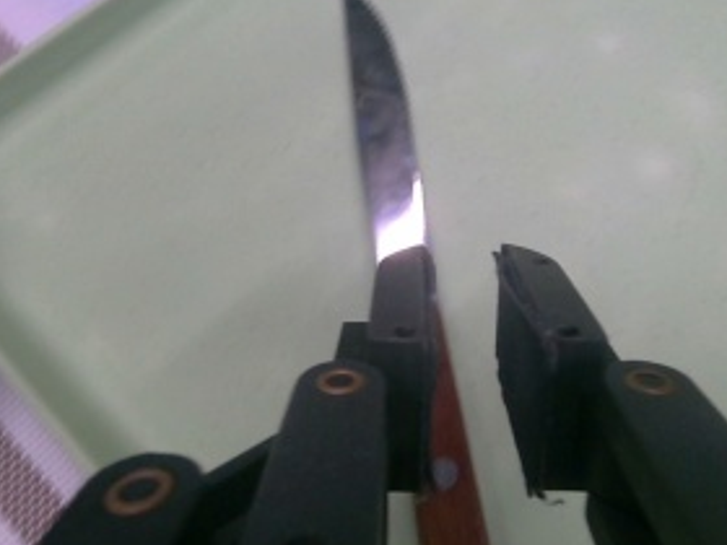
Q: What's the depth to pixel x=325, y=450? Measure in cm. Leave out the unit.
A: 6.0
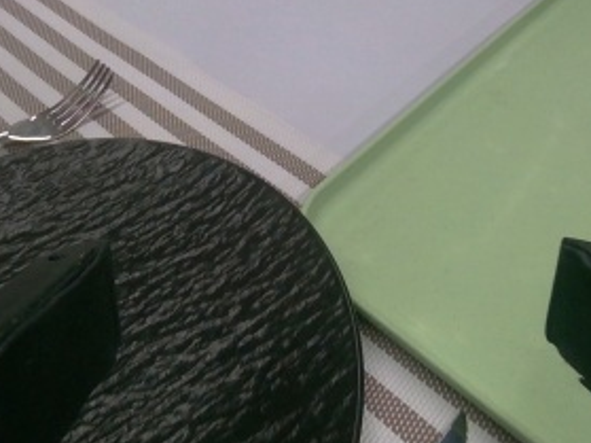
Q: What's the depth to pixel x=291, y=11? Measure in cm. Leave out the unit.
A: 33.2
